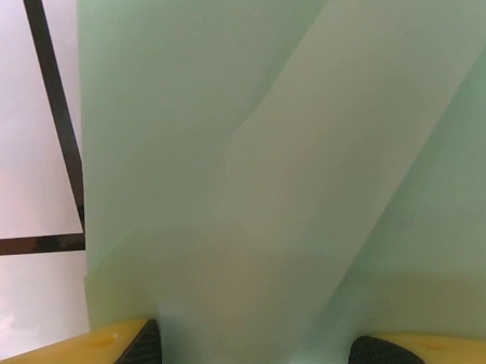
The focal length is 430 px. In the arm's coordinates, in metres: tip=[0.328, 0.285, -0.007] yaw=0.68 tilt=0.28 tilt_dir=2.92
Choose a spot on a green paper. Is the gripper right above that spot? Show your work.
Green paper: pixel (480, 247)
Going straight down, the gripper lands at: (269, 339)
Gap right in the image ~ 0.037 m
Gap up in the image ~ 0.029 m
Image right, in the arm's axes = (cos(yaw), sin(yaw)) = (cos(0.68), sin(0.68)) = (0.778, 0.629)
Image up, in the arm's axes = (-sin(yaw), cos(yaw)) = (-0.629, 0.778)
Move = gap right * image right + gap up * image up = 0.037 * (0.778, 0.629) + 0.029 * (-0.629, 0.778) = (0.011, 0.046) m
New position = tip + move = (0.328, 0.285) + (0.011, 0.046) = (0.339, 0.331) m
Length of the move = sqrt(0.011**2 + 0.046**2) = 0.047 m
Lined up (within 0.02 m)? 0.047 >= 0.02, so no
